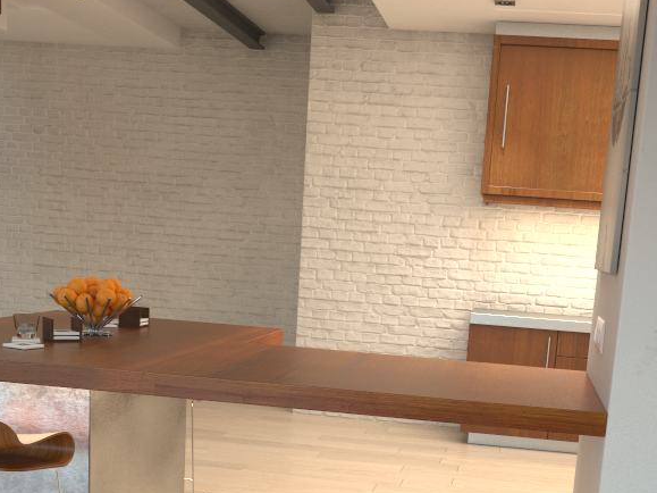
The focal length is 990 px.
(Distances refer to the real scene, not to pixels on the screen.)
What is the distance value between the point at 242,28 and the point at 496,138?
2.77m

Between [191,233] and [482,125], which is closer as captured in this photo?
[482,125]

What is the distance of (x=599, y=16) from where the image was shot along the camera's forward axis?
6483 millimetres

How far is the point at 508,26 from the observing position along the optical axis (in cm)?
684

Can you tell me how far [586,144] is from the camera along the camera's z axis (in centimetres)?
674

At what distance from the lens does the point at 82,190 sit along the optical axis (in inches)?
375

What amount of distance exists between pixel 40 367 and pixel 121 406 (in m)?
0.65

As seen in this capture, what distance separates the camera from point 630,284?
2.79 meters

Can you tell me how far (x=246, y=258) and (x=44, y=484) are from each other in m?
5.80

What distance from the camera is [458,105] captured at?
7325mm

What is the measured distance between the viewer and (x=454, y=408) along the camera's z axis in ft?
9.45

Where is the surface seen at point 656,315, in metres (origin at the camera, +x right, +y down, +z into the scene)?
(0.93, 0.19, 2.77)

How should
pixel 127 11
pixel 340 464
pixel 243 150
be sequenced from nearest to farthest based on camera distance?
pixel 340 464
pixel 127 11
pixel 243 150

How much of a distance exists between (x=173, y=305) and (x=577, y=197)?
13.7 ft

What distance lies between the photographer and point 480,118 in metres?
7.30

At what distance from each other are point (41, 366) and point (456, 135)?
4.72 meters

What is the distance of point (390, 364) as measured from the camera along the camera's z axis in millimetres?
3624

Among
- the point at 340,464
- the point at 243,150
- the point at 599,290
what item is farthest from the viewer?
the point at 243,150

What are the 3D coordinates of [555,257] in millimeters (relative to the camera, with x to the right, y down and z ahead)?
(1638, 75, 7186)

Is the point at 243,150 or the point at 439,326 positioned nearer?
the point at 439,326

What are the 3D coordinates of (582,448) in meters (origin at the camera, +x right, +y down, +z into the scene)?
(0.94, 0.73, 3.54)

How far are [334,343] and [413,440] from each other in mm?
1086

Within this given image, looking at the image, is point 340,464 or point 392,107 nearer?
point 340,464
